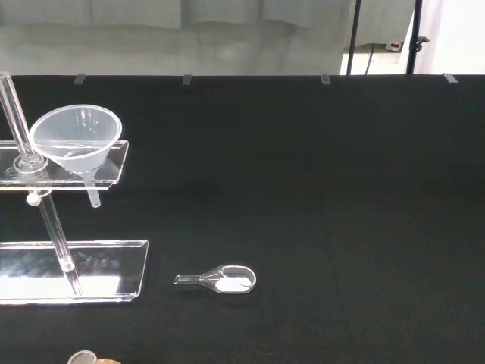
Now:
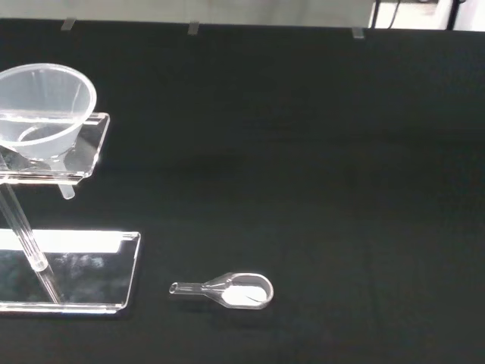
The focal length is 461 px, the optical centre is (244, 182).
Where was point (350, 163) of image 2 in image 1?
[319, 182]
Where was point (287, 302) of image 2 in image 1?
[268, 288]
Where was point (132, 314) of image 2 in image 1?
[143, 301]
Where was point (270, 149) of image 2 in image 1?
[252, 174]
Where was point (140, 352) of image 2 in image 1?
[151, 328]
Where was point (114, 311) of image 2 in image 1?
[130, 299]
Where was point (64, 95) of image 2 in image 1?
[96, 127]
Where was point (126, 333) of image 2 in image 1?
[140, 315]
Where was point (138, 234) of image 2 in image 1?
[146, 242]
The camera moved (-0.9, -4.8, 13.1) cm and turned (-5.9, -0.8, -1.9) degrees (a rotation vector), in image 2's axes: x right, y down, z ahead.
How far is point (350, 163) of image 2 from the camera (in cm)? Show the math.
In image 1: (319, 182)
Lens distortion: small
With the camera's turn undone = (319, 182) rotated by (5.9, 0.8, 1.9) degrees = (327, 137)
Disparity in y = 137 − 163 = -26 px
Pixels from centre = 137 − 182 = -45 px
Depth = (focal length × move down − pixels from centre × move ahead) ÷ disparity = (461 × (-4.8) − (-45) × 13.1) ÷ (-26) = (-2212.8 − (-589.5)) ÷ (-26) = -1623.3 ÷ (-26) = 62.4 cm
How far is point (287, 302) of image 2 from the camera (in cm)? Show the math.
In image 1: (268, 288)
Lens distortion: small
With the camera's turn undone = (268, 288) rotated by (5.9, 0.8, 1.9) degrees = (271, 240)
Disparity in y = 240 − 302 = -62 px
Pixels from centre = 240 − 182 = 58 px
Depth = (focal length × move down − pixels from centre × move ahead) ÷ disparity = (461 × (-4.8) − 58 × 13.1) ÷ (-62) = (-2212.8 − 759.8) ÷ (-62) = -2972.6 ÷ (-62) = 47.9 cm
